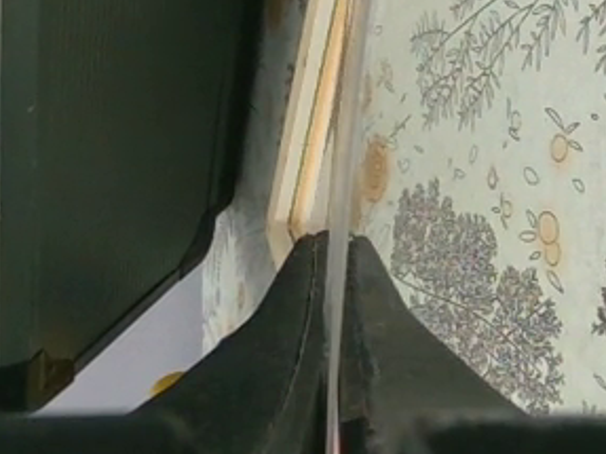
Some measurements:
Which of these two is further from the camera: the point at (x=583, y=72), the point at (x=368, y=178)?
The point at (x=368, y=178) is the farther one.
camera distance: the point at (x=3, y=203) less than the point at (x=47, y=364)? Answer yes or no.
yes
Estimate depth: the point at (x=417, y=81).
The point at (x=417, y=81) sits about 0.356 m away.
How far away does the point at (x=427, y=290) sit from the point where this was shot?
The depth is 0.351 m.
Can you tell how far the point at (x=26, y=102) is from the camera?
The point at (x=26, y=102) sits about 0.392 m away.
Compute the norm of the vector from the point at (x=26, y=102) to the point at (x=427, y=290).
That's roughly 0.187 m.
